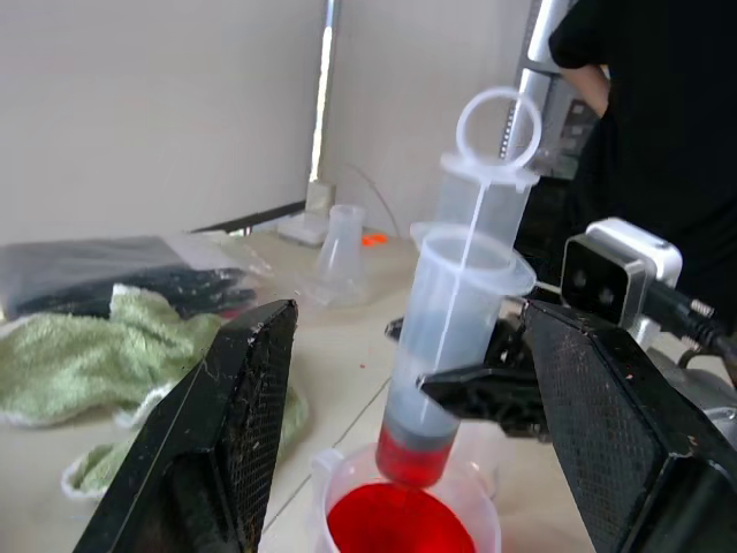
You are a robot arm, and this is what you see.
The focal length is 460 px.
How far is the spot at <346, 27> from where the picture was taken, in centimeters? 114.6
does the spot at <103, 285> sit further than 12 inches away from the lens yes
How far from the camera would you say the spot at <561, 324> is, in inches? 3.5
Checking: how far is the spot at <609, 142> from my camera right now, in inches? 35.2
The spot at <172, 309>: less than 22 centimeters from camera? no
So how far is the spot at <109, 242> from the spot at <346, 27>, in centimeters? 88.6
